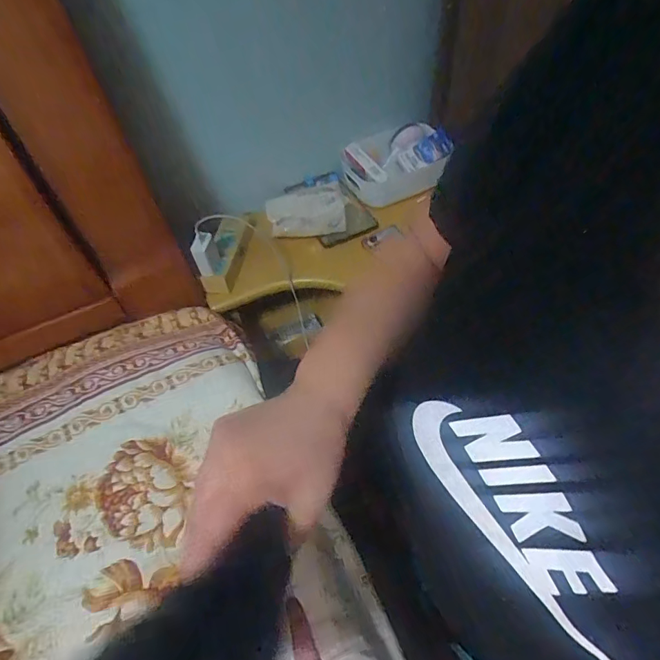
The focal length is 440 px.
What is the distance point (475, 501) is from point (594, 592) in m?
0.065

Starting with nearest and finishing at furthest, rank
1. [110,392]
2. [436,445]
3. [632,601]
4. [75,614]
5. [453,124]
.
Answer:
1. [632,601]
2. [436,445]
3. [75,614]
4. [110,392]
5. [453,124]

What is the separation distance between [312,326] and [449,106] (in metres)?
0.510

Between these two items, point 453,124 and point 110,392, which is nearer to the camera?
point 110,392

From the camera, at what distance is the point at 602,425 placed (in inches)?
7.90

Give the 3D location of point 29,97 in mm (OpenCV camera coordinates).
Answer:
(-330, -255, 483)

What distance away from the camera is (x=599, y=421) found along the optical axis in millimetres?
202

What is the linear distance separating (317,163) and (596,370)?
83.6 centimetres

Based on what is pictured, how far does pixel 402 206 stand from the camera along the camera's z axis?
2.875 feet

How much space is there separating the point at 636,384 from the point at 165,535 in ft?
1.671

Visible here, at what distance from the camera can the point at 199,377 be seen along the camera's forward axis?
617 millimetres

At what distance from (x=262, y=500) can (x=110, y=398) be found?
0.452m

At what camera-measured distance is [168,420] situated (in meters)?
0.586

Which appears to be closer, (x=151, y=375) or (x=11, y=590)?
(x=11, y=590)

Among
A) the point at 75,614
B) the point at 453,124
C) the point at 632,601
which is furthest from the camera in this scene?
the point at 453,124

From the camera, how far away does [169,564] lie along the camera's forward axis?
1.632ft

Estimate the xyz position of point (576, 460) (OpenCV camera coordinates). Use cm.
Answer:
(11.5, 6.1, 20.5)

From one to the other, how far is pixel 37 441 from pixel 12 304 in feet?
0.638

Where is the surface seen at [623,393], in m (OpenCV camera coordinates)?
(0.131, 0.029, 0.197)

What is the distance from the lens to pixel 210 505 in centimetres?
23.4

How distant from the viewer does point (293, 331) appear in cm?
91.4

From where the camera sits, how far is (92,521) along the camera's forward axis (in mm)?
522
